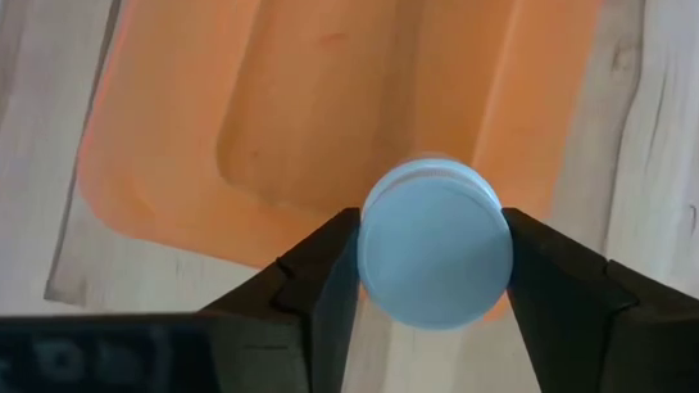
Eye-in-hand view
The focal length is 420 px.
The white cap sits 0.017 meters from the gripper's fingertips.
